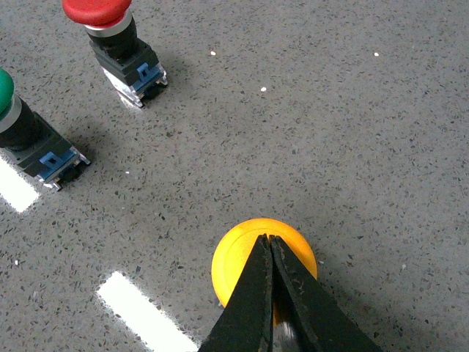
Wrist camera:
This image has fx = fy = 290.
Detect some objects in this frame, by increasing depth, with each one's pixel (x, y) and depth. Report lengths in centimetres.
yellow round button: [231, 255]; 10.6 cm
green push button switch: [6, 83]; 14.1 cm

